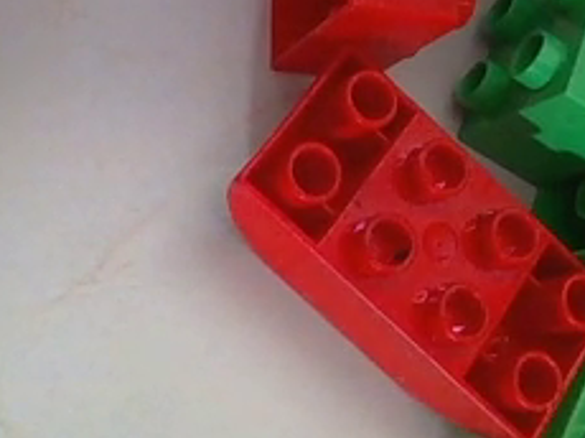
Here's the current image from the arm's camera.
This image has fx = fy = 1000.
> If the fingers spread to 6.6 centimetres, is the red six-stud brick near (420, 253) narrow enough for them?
yep
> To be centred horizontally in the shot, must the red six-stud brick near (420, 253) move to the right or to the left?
left
